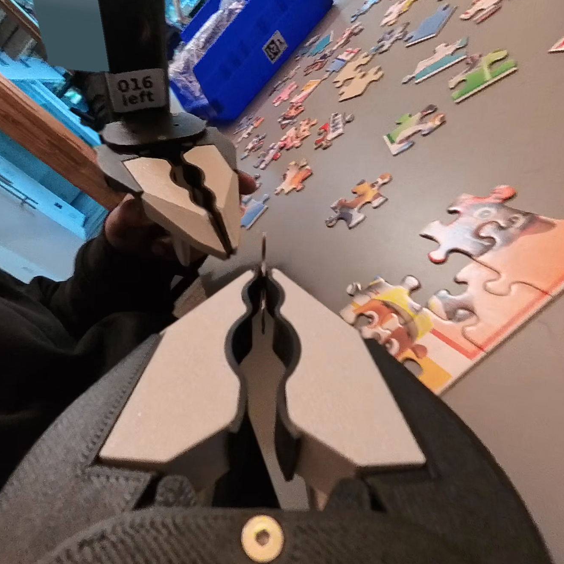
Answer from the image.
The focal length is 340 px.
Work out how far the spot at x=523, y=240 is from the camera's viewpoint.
170 millimeters
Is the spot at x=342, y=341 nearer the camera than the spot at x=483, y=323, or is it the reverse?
the spot at x=342, y=341
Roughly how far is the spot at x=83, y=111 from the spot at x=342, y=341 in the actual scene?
3461 millimeters
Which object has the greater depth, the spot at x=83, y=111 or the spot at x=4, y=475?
the spot at x=83, y=111
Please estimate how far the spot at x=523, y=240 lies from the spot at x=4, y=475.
299 millimeters
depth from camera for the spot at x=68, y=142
1686 millimeters
